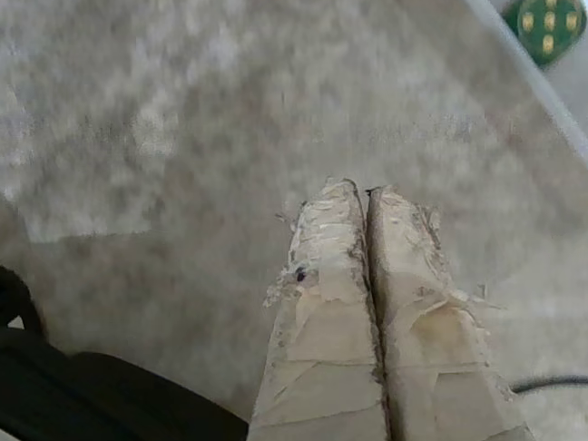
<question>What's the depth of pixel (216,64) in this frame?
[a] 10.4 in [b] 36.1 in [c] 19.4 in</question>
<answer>[c] 19.4 in</answer>
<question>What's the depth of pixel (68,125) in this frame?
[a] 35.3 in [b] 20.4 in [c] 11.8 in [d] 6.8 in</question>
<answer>[b] 20.4 in</answer>
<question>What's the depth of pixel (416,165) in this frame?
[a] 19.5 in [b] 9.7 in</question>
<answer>[a] 19.5 in</answer>
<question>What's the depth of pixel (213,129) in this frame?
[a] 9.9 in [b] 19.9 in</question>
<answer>[b] 19.9 in</answer>
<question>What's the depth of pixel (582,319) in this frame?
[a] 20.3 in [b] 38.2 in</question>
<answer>[a] 20.3 in</answer>
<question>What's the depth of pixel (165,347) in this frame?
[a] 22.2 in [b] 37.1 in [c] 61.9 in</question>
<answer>[a] 22.2 in</answer>
